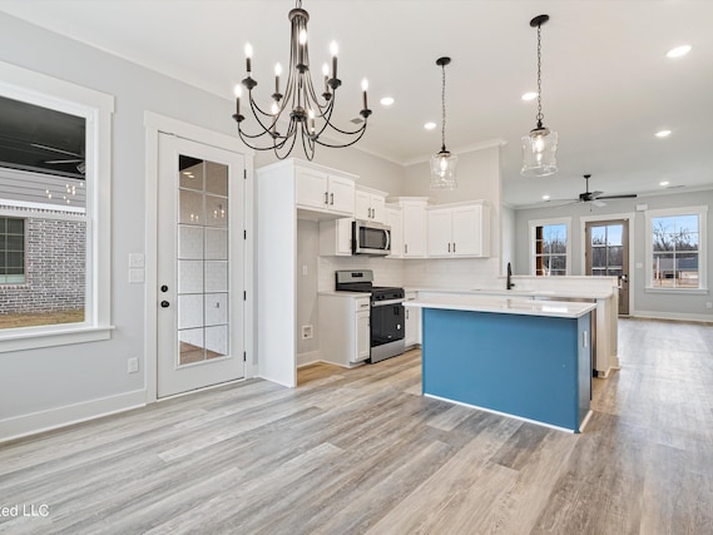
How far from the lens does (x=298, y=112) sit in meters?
2.12

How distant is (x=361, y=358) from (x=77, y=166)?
11.1 feet

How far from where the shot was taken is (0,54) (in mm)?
2506

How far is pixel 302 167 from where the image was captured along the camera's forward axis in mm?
3918

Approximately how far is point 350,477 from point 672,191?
10.2m

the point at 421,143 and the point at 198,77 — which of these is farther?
the point at 421,143

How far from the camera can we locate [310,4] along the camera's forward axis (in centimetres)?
262

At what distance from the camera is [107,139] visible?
2.98m

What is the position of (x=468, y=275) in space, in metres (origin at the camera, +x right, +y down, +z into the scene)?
(1.64, 0.11, 5.78)

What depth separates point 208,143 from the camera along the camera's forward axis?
144 inches

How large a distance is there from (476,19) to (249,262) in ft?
9.50

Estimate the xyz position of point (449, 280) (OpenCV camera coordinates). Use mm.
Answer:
(1410, 190, 5962)

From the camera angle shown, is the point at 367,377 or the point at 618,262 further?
the point at 618,262

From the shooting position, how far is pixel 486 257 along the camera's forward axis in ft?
18.1

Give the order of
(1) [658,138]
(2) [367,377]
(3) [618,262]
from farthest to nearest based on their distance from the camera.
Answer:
(3) [618,262], (1) [658,138], (2) [367,377]

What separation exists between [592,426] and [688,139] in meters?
4.93

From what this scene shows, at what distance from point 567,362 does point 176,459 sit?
2.70 metres

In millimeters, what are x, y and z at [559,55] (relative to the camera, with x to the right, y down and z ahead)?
(1705, -1788, 3322)

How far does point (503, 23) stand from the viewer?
2.88 meters

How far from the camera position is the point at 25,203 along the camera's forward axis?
8.83 ft

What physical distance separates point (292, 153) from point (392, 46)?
1.78m

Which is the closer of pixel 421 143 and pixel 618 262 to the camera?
pixel 421 143

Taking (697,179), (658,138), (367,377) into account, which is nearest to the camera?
(367,377)
